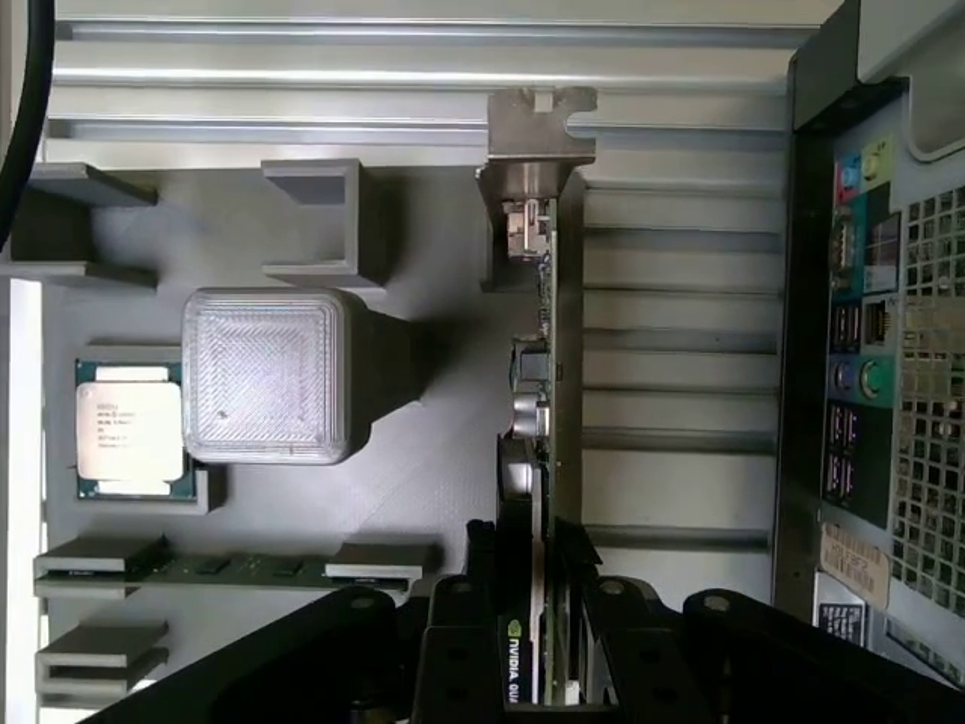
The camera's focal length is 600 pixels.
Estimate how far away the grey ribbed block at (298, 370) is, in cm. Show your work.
Real size ≈ 2.8 cm
Endpoints: (298, 288), (298, 463)
Apparent size = 463 − 288 = 175 px
Distance from the camera = focal length × real size ÷ apparent size = 600 × 2.8 ÷ 175 = 9.6 cm
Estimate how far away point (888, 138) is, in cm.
17.9
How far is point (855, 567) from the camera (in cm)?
19.2
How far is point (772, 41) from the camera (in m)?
0.226
